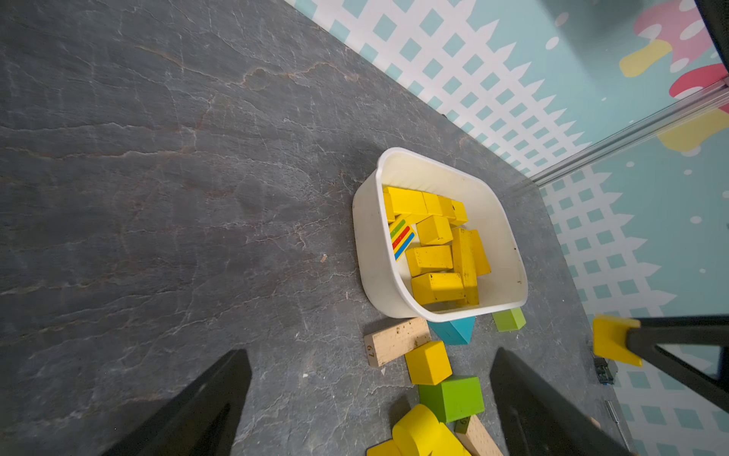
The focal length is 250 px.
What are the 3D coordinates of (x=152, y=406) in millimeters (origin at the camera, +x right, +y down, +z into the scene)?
(-118, 95, 139)

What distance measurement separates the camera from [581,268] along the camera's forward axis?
2.255 feet

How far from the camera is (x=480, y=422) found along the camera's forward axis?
26.2cm

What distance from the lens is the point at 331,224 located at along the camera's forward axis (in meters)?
0.26

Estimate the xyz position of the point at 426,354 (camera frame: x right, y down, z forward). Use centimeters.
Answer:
(5.4, 11.5, 23.4)

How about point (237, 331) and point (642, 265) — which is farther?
point (642, 265)

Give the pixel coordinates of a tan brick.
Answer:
(395,338)

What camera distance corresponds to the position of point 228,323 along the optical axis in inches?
6.86

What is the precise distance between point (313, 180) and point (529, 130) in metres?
0.62

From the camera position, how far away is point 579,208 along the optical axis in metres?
0.72

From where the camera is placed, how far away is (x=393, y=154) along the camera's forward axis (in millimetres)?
256

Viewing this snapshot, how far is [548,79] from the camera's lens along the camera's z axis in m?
0.53

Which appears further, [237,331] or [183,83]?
[183,83]

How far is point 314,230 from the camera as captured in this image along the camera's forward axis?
9.61 inches

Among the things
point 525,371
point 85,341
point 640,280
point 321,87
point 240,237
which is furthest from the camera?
point 640,280

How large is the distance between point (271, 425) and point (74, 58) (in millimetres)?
272

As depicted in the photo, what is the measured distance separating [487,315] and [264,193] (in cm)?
33.6

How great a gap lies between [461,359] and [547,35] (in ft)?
1.74
